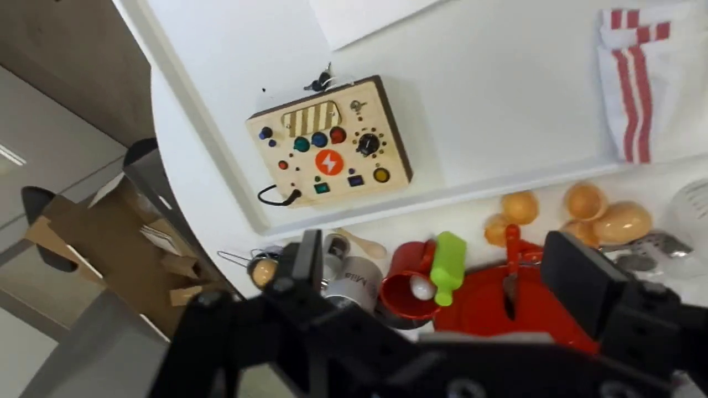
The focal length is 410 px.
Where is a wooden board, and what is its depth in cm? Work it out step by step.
Pixel: (329, 161)
Edge pixels: (312, 96), (346, 199)
Span in pixels = √((346 - 312)² + (199 - 96)²) = 108 px
Real span ≈ 15.2 cm
Distance = focal length × real span / span in pixels = 410 × 15.2 / 108 = 57.7 cm
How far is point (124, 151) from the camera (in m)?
1.658
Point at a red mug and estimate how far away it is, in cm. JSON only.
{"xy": [402, 262], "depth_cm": 58.4}
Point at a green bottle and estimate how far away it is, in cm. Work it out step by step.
Pixel: (448, 262)
Edge pixels: (430, 266), (464, 272)
Span in pixels = √((464 - 430)² + (272 - 266)²) = 35 px
Real span ≈ 4.5 cm
Distance = focal length × real span / span in pixels = 410 × 4.5 / 35 = 52.7 cm
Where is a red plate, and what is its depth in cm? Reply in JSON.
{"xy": [475, 315], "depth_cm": 55.8}
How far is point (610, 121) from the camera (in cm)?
44.3
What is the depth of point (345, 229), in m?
0.655
